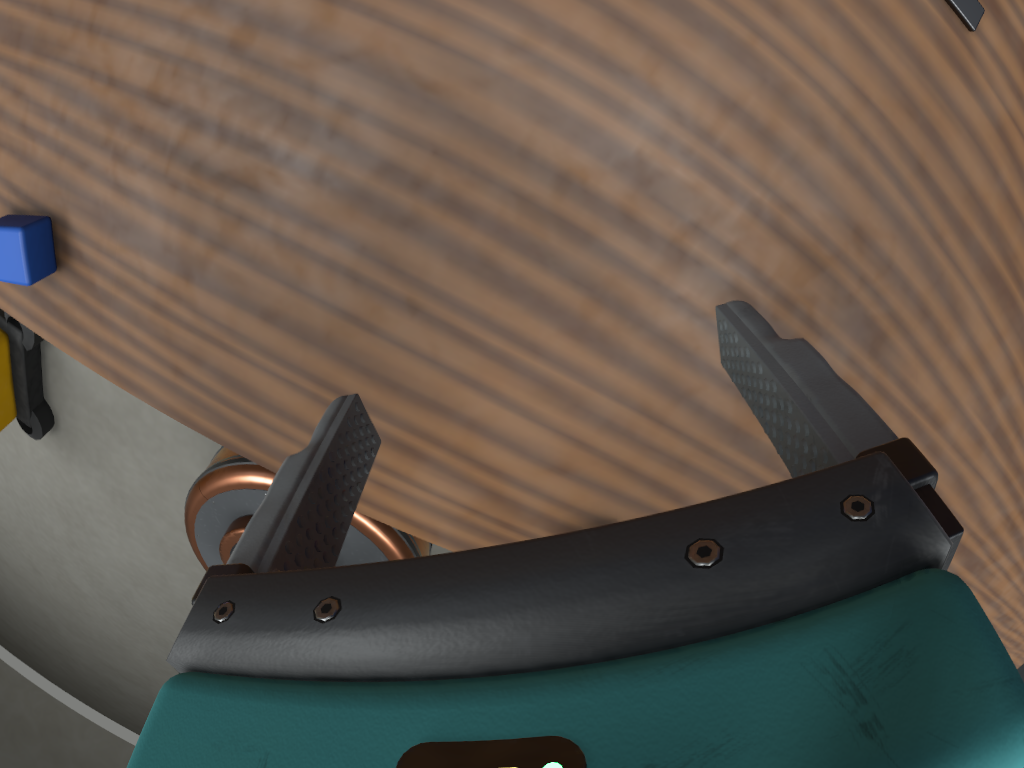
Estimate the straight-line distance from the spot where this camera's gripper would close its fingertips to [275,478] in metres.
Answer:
0.080

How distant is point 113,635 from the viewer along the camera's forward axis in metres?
2.310

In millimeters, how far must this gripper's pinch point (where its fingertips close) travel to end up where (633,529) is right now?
93

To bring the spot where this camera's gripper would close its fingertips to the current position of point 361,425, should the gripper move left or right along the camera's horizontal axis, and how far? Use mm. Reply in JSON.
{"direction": "left", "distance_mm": 54}

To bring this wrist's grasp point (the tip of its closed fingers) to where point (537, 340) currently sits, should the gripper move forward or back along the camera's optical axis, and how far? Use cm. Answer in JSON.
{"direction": "forward", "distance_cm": 12.5}

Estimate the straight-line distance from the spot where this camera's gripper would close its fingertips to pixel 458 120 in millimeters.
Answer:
144

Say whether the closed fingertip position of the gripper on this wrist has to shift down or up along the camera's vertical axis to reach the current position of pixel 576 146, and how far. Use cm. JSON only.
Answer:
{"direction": "up", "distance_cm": 11.1}

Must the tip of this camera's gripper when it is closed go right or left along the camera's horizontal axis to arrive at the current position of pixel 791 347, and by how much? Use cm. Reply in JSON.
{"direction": "right", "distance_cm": 5.8}

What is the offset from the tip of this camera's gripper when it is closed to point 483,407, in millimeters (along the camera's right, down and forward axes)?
(-24, 16, 148)

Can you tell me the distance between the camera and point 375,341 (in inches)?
11.06

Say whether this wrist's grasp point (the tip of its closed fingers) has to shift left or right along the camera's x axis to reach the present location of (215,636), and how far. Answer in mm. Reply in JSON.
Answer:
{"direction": "left", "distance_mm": 53}

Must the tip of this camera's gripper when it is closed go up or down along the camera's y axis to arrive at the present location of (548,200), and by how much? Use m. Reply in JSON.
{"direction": "up", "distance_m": 0.088}

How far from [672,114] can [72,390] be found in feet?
6.528

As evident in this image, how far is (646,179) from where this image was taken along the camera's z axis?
23.1 cm

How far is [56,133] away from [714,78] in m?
0.390

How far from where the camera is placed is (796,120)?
0.209 m

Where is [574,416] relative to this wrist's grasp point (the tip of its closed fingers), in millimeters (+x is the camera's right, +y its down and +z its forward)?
(29, 21, 149)

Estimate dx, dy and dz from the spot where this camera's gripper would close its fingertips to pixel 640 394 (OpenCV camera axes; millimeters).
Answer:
(67, 8, 140)

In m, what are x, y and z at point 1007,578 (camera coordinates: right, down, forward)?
(0.655, 0.257, 0.417)

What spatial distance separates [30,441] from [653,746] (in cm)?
253.6
